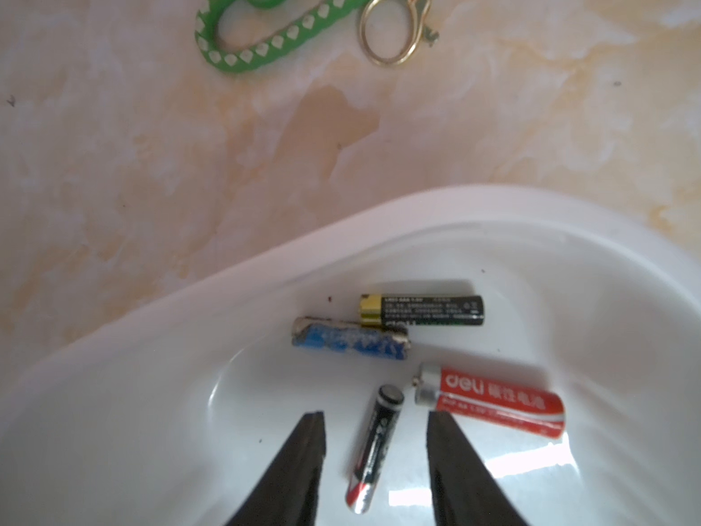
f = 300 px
Please tell me the depth of the black-and-red battery located at (x=373, y=448) as seen from the camera. Tell me briefly.
4.5 inches or so.
How far into the scene is pixel (x=379, y=387), counting from the camera? Tell me briefly.
Depth: 4.6 inches.
I'd like the distance from the camera to pixel (x=336, y=284). Tell me briefly.
Around 4.7 inches.
In this photo, does pixel (x=513, y=313) lie less than 9 inches from the point the shot was taken from? Reply YES or NO.
YES
What depth would a depth sensor at the camera report for pixel (x=66, y=105)? Tell me briefly.
Roughly 5.5 inches from the viewpoint.
